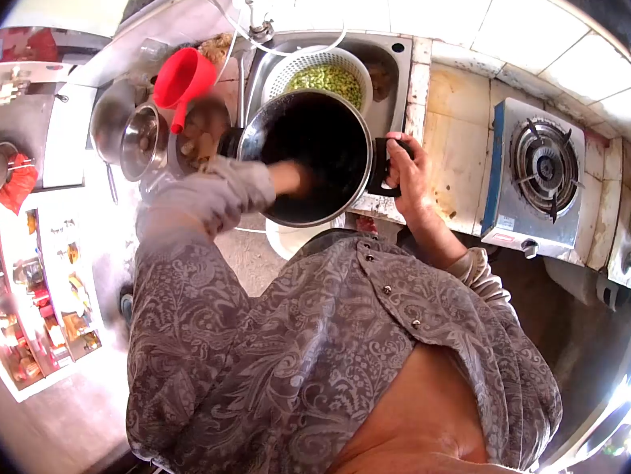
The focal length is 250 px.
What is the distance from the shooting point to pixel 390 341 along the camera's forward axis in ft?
0.620

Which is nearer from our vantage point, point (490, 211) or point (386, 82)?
point (490, 211)

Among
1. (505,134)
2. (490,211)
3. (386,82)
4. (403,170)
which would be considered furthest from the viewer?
(386,82)

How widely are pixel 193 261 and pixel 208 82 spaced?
0.617 m

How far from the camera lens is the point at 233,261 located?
158.3 cm

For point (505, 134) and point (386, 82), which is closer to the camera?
point (505, 134)

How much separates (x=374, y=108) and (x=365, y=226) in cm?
78.1

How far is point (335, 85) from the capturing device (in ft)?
1.872

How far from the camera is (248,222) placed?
4.952 feet

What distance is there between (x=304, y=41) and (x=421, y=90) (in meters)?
0.334

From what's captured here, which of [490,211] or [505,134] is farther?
[490,211]

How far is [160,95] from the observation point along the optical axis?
1.803 ft

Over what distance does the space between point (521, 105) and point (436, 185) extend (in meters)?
0.324

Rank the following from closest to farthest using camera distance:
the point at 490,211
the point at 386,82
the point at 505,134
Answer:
the point at 505,134, the point at 490,211, the point at 386,82

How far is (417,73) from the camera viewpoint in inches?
17.37

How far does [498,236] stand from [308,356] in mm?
567

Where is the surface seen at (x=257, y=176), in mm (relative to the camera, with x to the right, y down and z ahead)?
(-83, -86, 340)

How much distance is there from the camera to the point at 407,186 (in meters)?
0.332

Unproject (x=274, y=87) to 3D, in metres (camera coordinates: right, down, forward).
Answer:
(-0.117, -0.416, 0.598)

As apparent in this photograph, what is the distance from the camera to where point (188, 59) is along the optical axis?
20.53 inches

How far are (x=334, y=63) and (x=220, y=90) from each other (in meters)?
0.330

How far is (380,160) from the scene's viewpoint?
0.371 meters

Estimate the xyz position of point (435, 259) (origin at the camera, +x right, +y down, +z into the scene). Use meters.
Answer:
(0.186, 0.035, 0.354)
